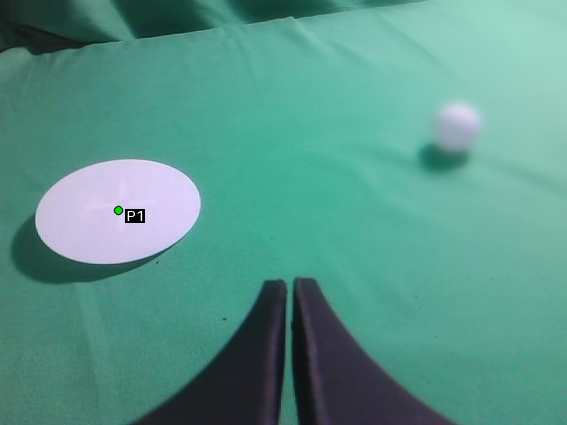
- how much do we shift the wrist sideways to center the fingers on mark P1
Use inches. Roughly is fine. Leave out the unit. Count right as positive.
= -5
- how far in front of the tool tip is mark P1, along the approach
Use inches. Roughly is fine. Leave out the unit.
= 8
